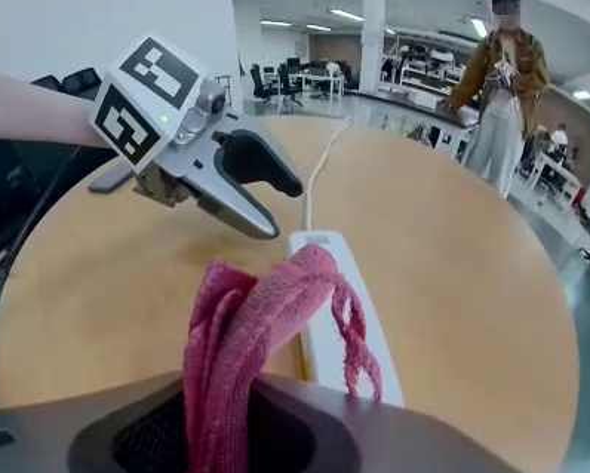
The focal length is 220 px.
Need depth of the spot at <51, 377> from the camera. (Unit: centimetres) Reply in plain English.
Close to 10.9 centimeters.
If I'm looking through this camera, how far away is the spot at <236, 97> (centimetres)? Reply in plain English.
It's 258.9 centimeters away.
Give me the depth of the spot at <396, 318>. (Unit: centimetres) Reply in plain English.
Somewhere near 23.8 centimeters.
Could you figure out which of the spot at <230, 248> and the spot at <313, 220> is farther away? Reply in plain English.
The spot at <313, 220> is deeper.
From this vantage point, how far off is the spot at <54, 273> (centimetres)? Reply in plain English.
I'd say 19.5 centimeters.
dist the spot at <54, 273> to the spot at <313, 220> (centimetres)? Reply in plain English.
Looks like 39.2 centimeters.
